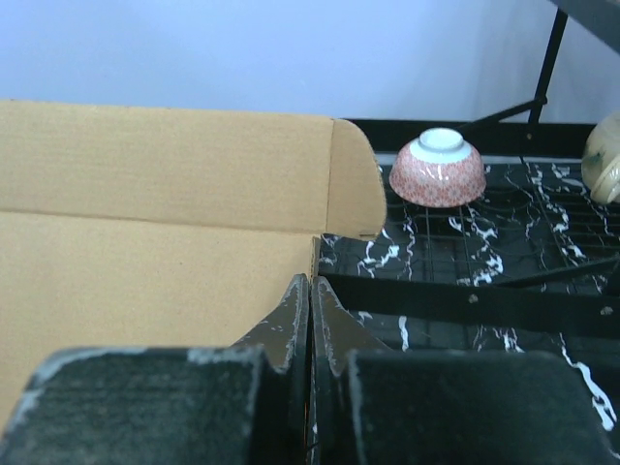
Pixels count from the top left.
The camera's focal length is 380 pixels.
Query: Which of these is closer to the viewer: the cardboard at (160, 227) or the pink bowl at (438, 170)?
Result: The cardboard.
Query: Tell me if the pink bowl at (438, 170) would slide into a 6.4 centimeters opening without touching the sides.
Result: Nope.
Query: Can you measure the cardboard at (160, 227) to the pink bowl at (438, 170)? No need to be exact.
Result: 32 centimeters.
